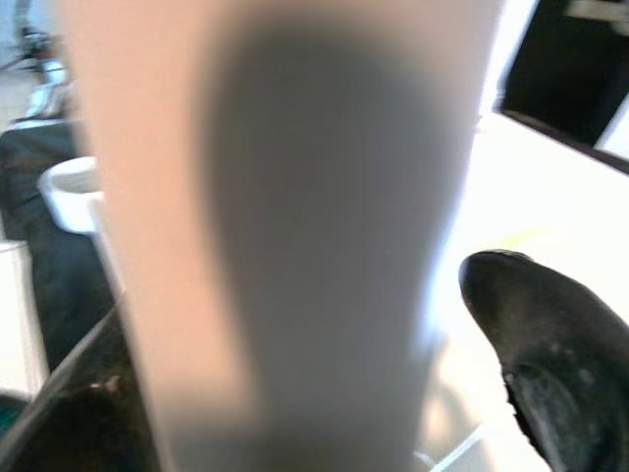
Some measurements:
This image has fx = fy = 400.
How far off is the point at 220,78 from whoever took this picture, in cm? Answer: Roughly 11.3 cm
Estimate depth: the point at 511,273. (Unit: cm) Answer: Roughly 7.9 cm
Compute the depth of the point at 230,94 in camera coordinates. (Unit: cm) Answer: Roughly 11.2 cm
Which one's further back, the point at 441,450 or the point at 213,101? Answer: The point at 441,450
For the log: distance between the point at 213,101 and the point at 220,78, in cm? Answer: Roughly 0.7 cm
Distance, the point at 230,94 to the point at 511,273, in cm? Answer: Roughly 8.5 cm
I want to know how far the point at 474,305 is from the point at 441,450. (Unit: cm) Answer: Roughly 13.9 cm
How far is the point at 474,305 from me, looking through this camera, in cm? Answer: Roughly 9.1 cm
